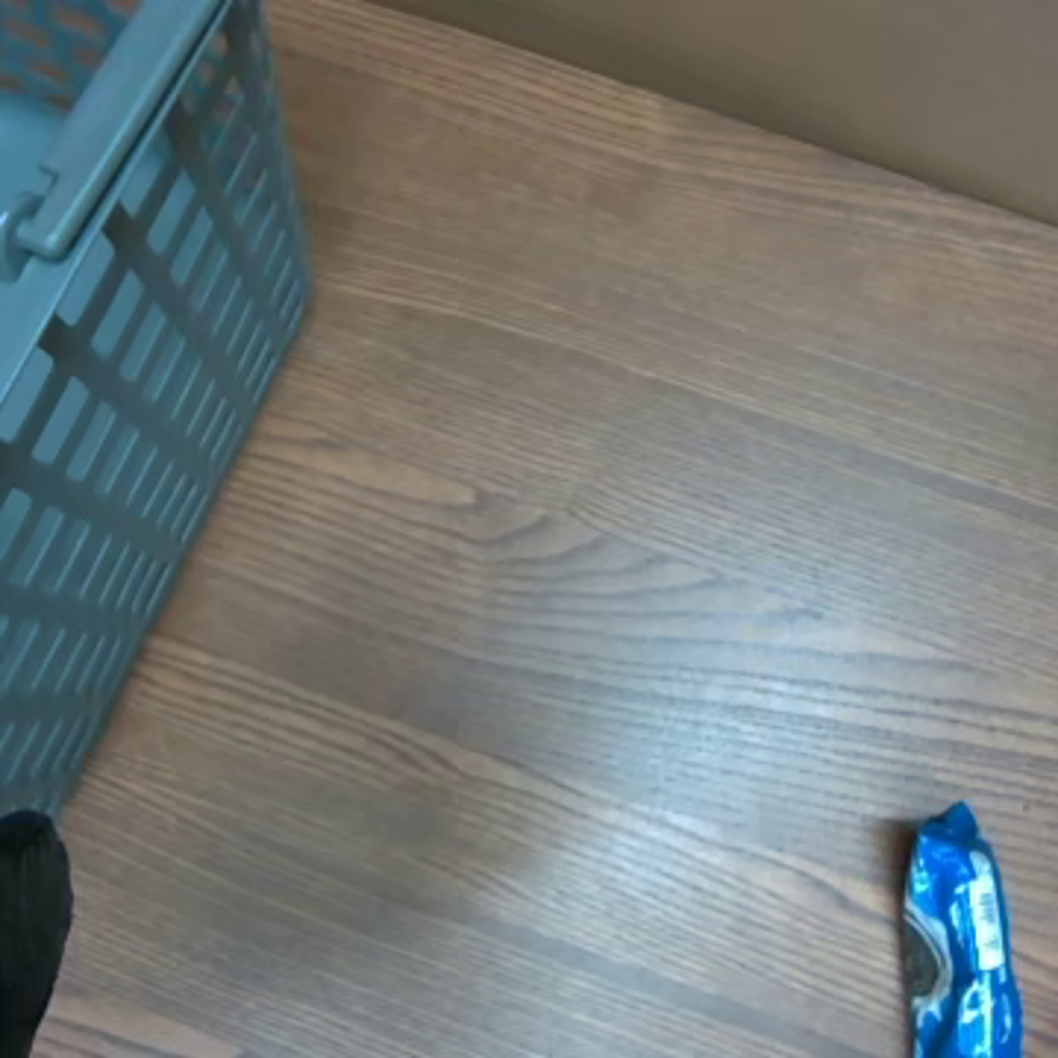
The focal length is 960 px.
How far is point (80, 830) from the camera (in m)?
0.449
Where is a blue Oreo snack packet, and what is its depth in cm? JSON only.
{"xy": [959, 980], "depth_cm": 42.6}
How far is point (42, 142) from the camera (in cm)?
50.2
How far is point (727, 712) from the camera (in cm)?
47.3
